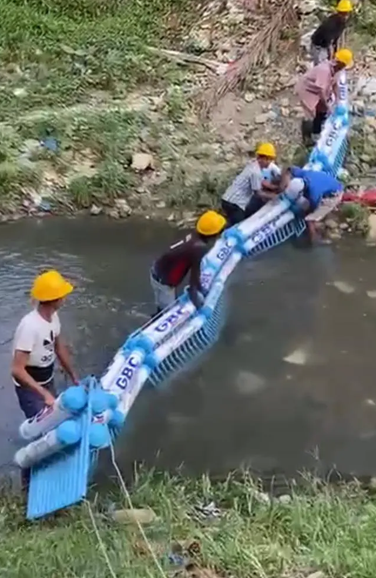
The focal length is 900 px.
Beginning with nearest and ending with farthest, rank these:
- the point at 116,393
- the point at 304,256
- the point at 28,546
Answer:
1. the point at 28,546
2. the point at 116,393
3. the point at 304,256

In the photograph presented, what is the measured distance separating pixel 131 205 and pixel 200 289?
8.61ft

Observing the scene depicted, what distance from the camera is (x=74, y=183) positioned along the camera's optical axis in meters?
9.13

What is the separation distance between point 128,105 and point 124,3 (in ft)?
7.07

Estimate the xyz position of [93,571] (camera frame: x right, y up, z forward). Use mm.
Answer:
(-430, -1291, 4139)

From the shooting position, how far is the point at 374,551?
448 centimetres

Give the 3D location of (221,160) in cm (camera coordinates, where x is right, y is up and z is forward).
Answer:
(36, 137, 959)

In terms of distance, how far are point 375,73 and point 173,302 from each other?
533 cm

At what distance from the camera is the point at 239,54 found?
10.9 metres

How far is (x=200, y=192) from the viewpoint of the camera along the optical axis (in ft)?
29.9

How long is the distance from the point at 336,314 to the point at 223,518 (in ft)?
9.42

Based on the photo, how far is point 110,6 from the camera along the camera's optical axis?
1150 centimetres

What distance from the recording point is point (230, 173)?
9345mm

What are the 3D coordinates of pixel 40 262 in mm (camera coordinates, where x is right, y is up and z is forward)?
(-1326, 239, 8170)

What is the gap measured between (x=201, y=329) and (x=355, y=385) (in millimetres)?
1233

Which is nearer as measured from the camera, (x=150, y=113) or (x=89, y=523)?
(x=89, y=523)

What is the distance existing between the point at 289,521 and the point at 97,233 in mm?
4389

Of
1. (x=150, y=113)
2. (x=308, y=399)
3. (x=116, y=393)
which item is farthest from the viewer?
(x=150, y=113)

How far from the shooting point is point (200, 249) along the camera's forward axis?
21.2 feet

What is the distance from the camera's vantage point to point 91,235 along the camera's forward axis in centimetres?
869

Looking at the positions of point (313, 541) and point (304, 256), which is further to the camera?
point (304, 256)

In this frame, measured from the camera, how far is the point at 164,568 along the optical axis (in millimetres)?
4325

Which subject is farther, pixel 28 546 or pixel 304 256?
pixel 304 256
